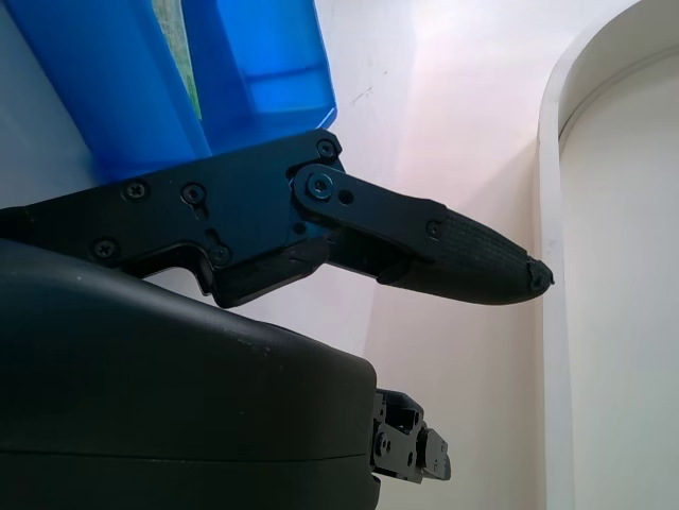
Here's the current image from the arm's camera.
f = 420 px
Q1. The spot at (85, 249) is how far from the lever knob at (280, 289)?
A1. I can't tell, because I don't see any lever knob.

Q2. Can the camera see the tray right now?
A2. yes

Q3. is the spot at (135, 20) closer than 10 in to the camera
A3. yes

